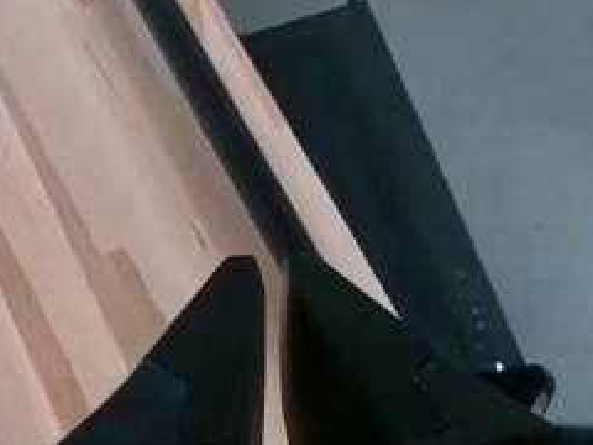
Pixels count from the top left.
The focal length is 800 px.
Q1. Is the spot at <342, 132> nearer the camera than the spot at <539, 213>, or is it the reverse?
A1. The spot at <342, 132>.

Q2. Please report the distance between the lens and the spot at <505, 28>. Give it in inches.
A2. 58.5 inches.

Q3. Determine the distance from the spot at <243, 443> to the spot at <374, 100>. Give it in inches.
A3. 30.9 inches.

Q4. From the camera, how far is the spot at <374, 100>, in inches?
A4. 32.7 inches.

